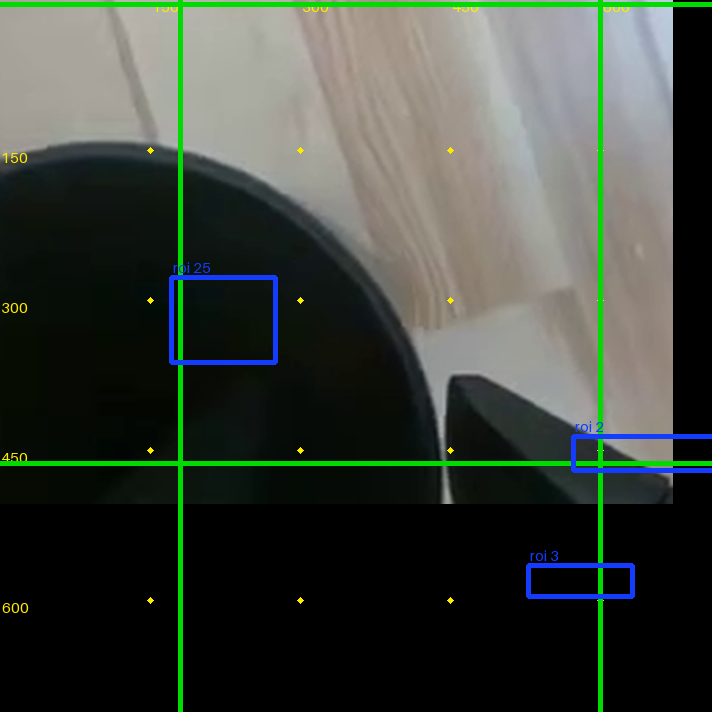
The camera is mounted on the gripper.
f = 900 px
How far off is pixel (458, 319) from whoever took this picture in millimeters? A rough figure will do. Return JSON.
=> {"value_mm": 226}
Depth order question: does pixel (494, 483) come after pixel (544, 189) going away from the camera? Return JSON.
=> {"value": false}
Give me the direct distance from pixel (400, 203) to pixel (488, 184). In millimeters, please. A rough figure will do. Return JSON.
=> {"value_mm": 22}
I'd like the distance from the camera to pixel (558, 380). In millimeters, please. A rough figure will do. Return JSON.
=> {"value_mm": 225}
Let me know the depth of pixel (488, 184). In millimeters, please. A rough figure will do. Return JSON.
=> {"value_mm": 224}
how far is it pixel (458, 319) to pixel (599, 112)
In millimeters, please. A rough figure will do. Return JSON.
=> {"value_mm": 61}
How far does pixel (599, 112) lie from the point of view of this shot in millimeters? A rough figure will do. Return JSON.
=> {"value_mm": 221}
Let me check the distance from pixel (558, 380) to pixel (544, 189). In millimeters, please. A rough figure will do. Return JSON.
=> {"value_mm": 47}
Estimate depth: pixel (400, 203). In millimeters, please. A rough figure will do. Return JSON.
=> {"value_mm": 226}
